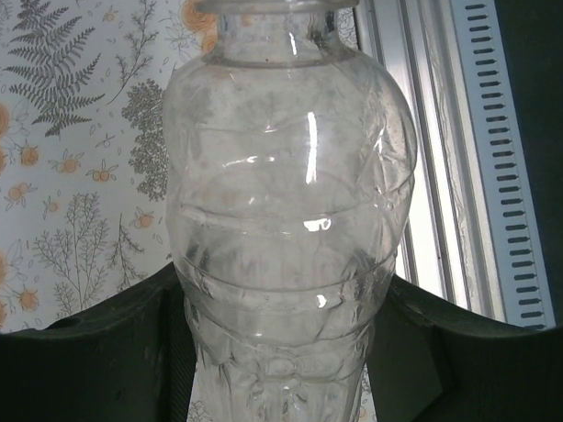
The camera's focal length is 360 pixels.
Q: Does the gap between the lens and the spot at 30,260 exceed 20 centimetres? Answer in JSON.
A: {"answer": true}
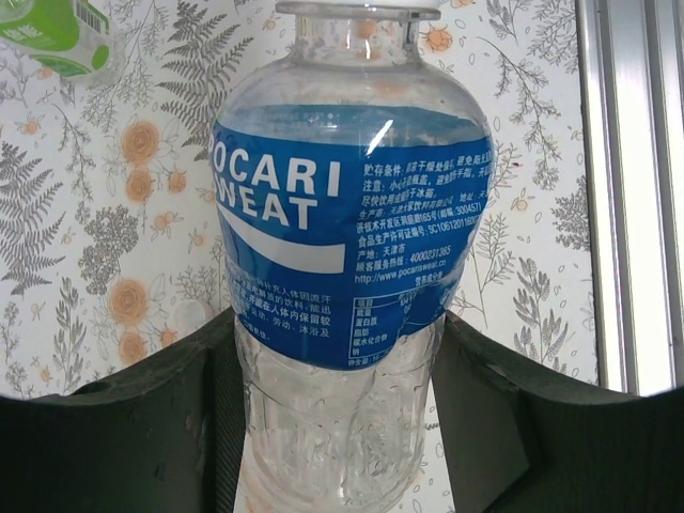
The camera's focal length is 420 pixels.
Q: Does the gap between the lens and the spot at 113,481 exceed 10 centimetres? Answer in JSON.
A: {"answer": false}
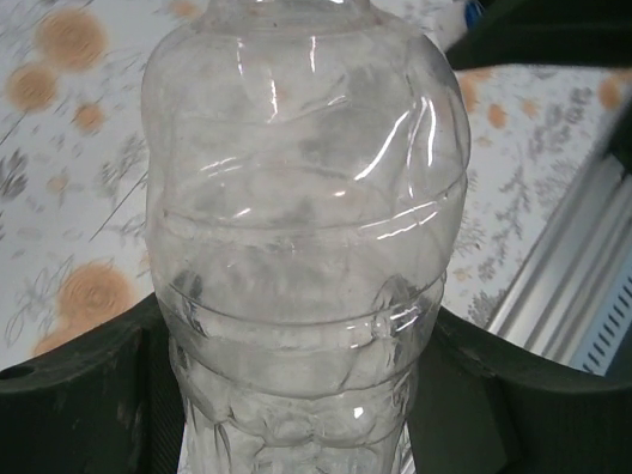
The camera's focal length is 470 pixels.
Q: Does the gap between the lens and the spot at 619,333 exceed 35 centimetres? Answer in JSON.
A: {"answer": true}
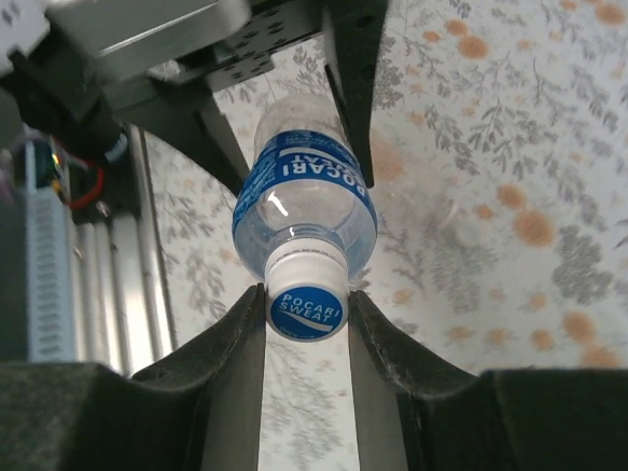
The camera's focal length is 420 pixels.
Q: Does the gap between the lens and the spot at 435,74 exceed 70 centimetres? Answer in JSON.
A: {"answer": false}
